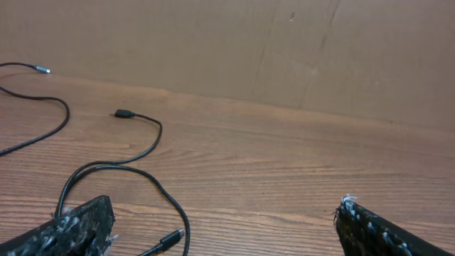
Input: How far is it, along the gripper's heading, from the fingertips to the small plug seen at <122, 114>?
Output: In the pointing direction, the distance still to close between the jaws and the small plug seen at <122, 114> is 343 millimeters.
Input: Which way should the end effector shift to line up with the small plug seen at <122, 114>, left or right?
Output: The lateral correction needed for the small plug seen at <122, 114> is to the left.
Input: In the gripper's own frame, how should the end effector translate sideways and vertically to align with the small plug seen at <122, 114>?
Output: The alignment correction needed for the small plug seen at <122, 114> in the gripper frame is 206 millimeters left and 100 millimeters down.
